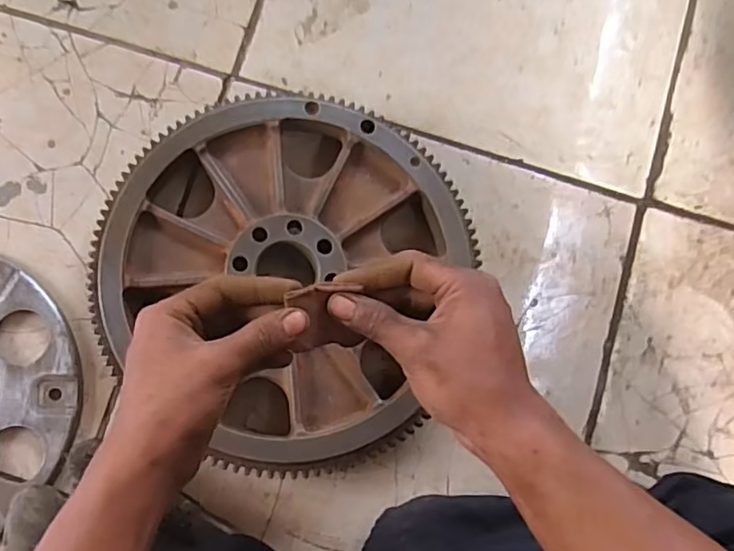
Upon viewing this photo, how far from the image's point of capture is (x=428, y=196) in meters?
0.505

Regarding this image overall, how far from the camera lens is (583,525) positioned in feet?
0.991

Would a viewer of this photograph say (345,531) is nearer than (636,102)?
Yes

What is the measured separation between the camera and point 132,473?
10.95 inches

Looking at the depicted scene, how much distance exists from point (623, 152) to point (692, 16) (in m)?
0.162

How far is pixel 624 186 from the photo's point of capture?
0.591m

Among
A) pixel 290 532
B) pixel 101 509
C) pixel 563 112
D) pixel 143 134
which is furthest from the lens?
pixel 563 112

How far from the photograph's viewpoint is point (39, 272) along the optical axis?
49.1 centimetres

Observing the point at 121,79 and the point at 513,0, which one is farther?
the point at 513,0

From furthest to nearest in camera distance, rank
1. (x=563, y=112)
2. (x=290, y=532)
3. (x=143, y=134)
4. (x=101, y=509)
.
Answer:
(x=563, y=112), (x=143, y=134), (x=290, y=532), (x=101, y=509)

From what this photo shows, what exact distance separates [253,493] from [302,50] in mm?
411

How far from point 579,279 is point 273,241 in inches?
11.14

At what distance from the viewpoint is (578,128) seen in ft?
1.952

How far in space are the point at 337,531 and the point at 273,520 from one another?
5.5 centimetres

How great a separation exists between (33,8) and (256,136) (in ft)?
0.864

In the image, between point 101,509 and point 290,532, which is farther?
point 290,532

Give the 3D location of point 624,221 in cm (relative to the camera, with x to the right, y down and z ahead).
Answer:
(23.2, -4.7, 58.5)

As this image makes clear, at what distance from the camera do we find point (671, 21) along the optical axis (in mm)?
634

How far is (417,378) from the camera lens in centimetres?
33.2

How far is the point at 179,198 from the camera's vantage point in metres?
0.525

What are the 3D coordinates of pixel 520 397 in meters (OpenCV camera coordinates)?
(0.080, 0.067, 0.324)

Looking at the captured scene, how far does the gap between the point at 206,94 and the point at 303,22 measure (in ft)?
0.387

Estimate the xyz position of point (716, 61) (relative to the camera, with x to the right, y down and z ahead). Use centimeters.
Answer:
(32.8, -20.2, 63.3)
